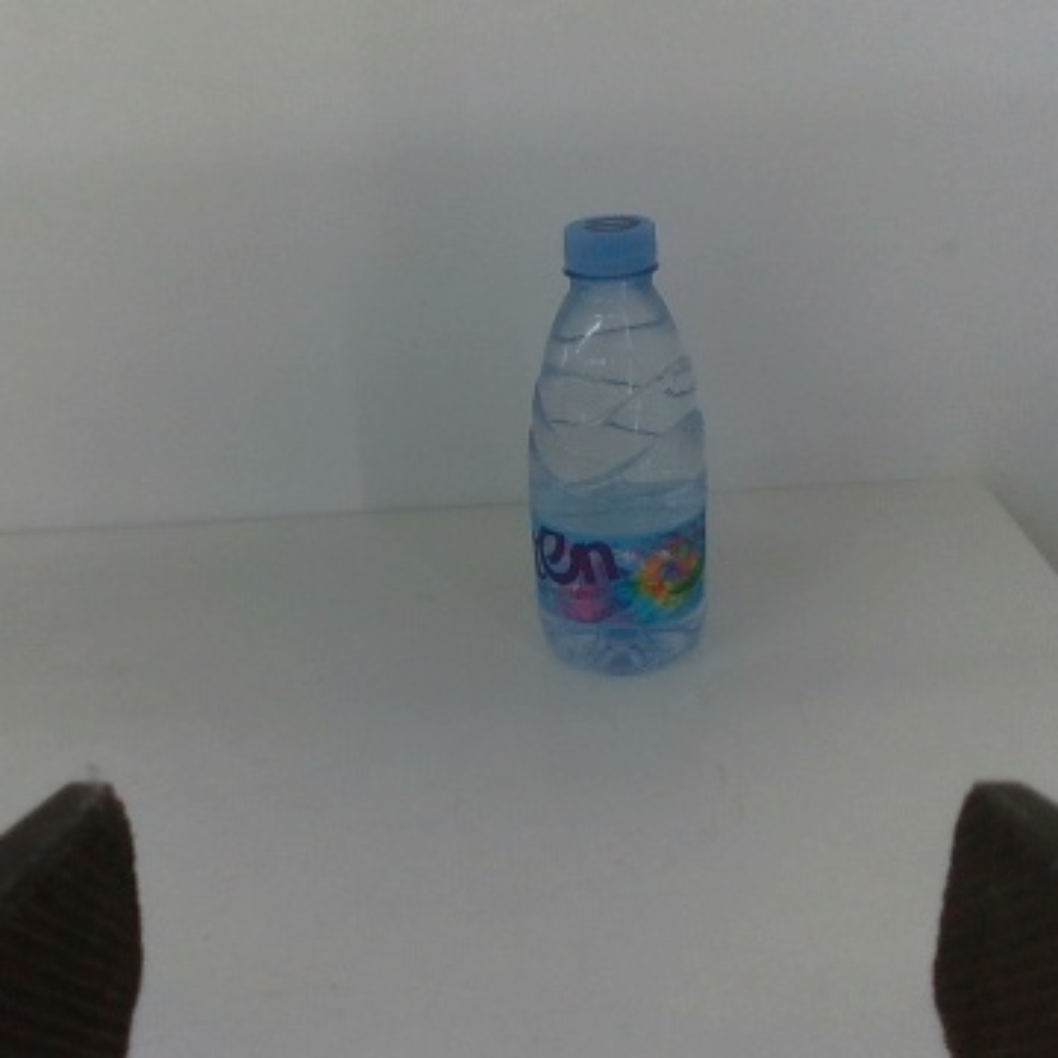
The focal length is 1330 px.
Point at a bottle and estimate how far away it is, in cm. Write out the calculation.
Position in the image: (618, 430)
Opposite edges: (618, 216), (618, 671)
Apparent size = 671 - 216 = 455 px
Real size ≈ 16.5 cm
Distance from the camera = focal length · real size / apparent size = 1330 · 16.5 / 455 = 48.2 cm
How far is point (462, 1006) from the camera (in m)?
0.365
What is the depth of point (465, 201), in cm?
59.1
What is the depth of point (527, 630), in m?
0.549
